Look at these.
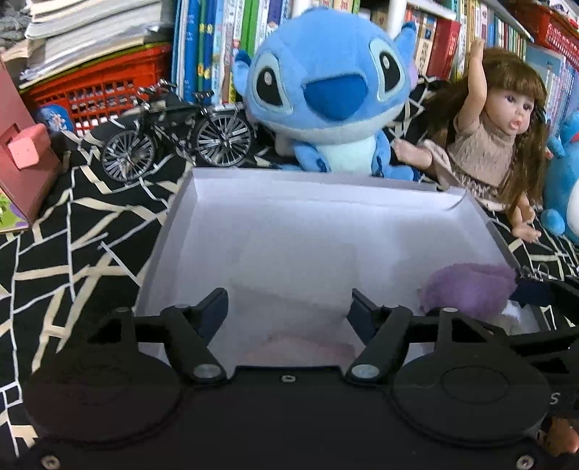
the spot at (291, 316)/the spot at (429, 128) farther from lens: spot at (429, 128)
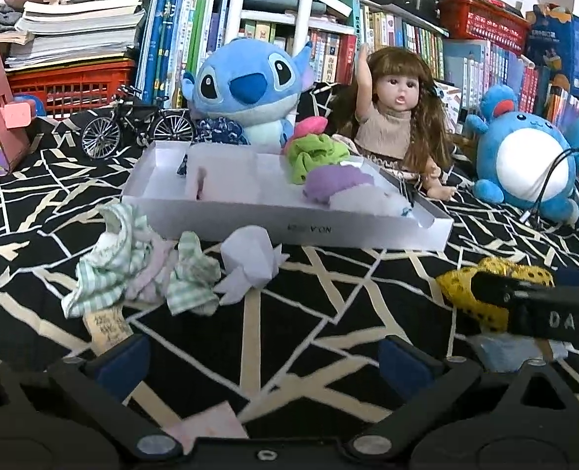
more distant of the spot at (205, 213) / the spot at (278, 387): spot at (205, 213)
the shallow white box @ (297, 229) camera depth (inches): 11.7
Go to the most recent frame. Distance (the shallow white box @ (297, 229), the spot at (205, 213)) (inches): 3.0
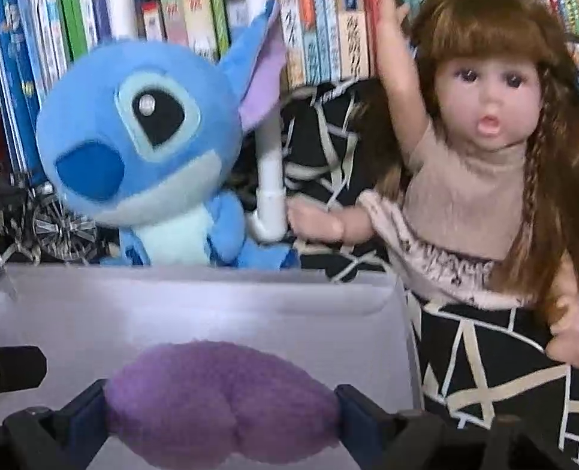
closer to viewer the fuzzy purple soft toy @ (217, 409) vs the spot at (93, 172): fuzzy purple soft toy @ (217, 409)
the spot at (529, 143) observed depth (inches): 9.7
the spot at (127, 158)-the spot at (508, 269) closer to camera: spot at (127, 158)
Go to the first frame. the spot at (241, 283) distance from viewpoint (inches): 7.3
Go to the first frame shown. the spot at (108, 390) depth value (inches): 1.7
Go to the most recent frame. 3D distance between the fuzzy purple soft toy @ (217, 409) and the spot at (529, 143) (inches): 9.5
